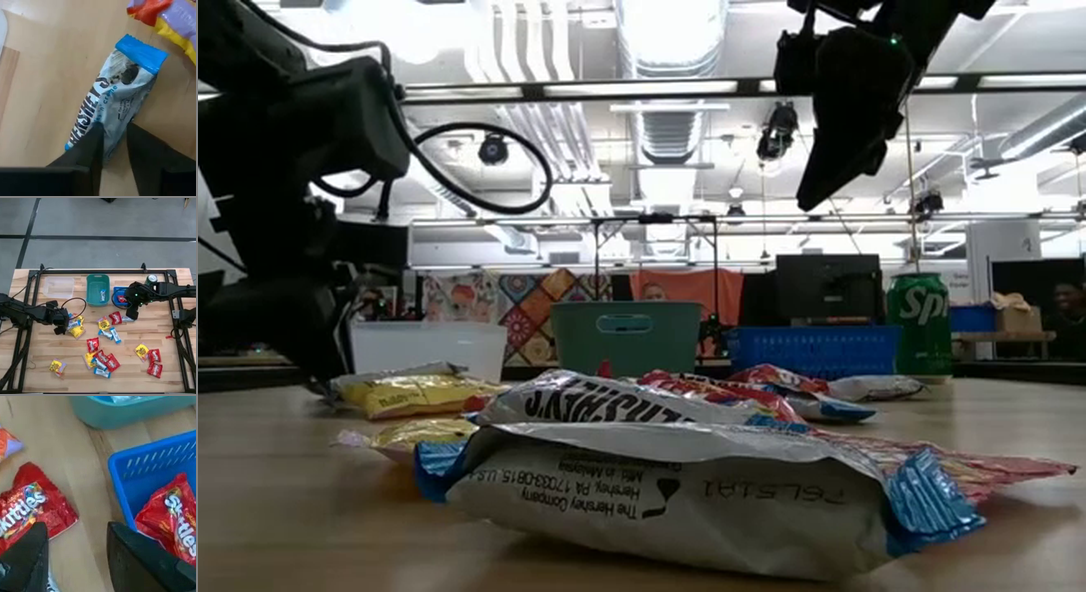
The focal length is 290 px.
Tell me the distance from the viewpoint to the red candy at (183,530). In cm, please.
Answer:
26.3 cm
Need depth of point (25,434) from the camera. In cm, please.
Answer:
27.4 cm
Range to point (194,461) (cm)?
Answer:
28.5 cm
